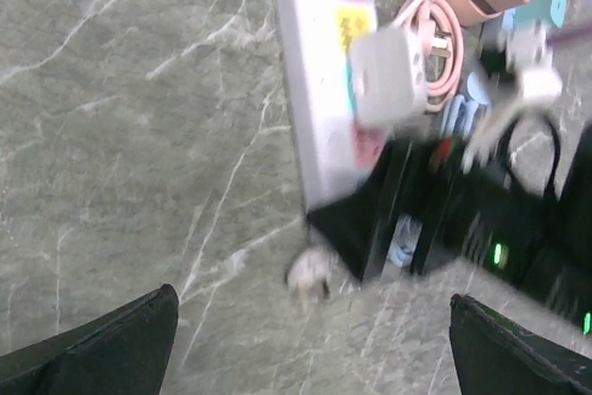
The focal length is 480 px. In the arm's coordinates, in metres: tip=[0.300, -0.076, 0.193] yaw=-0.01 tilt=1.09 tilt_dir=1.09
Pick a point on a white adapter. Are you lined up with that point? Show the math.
White adapter: at (385, 56)
Where the gripper would land if it went straight down: (126, 279)
Gap right in the picture ≈ 0.151 m
Gap up in the picture ≈ 0.157 m
Picture right, in the arm's axes = (cos(yaw), sin(yaw)) = (cos(-0.01), sin(-0.01)) = (1.000, -0.010)
Picture up, in the arm's axes = (-sin(yaw), cos(yaw)) = (0.010, 1.000)
Move = gap right * picture right + gap up * picture up = 0.151 * (1.000, -0.010) + 0.157 * (0.010, 1.000) = (0.153, 0.155) m
Goal = tip + move = (0.300, -0.076) + (0.153, 0.155) = (0.453, 0.079) m
Length of the move = sqrt(0.153^2 + 0.155^2) = 0.218 m
Lined up (within 0.02 m)? 0.218 >= 0.02, so no
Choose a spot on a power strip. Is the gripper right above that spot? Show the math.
Power strip: at (320, 22)
Where the gripper would land if it went straight down: (126, 279)
Gap right in the picture ≈ 0.121 m
Gap up in the picture ≈ 0.184 m
Picture right, in the arm's axes = (cos(yaw), sin(yaw)) = (cos(-0.01), sin(-0.01)) = (1.000, -0.010)
Picture up, in the arm's axes = (-sin(yaw), cos(yaw)) = (0.010, 1.000)
Move = gap right * picture right + gap up * picture up = 0.121 * (1.000, -0.010) + 0.184 * (0.010, 1.000) = (0.123, 0.183) m
Goal = tip + move = (0.300, -0.076) + (0.123, 0.183) = (0.423, 0.107) m
Length of the move = sqrt(0.123^2 + 0.183^2) = 0.220 m
Lined up (within 0.02 m)? 0.220 >= 0.02, so no
